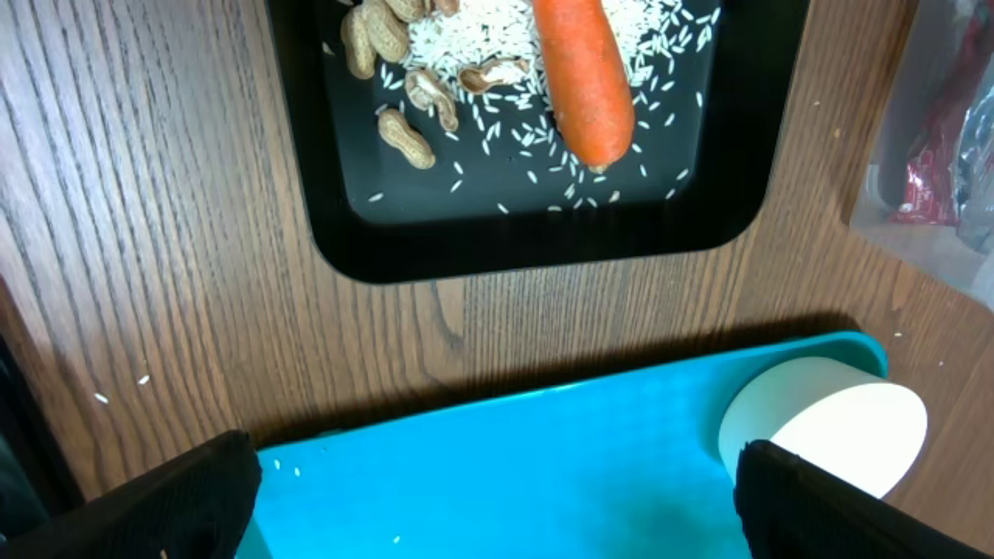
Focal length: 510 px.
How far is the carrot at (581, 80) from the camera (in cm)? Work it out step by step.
Physical span ~ 2.8 cm
Endpoints: (550, 87), (624, 73)
Span in the image = sqrt((624 - 550)**2 + (87 - 73)**2) = 75 px
Distance = focal length * physical span / span in the image = 510 * 2.8 / 75 = 19.0 cm
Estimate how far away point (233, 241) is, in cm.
22.0
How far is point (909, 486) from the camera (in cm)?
41.4
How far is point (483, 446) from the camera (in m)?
0.298
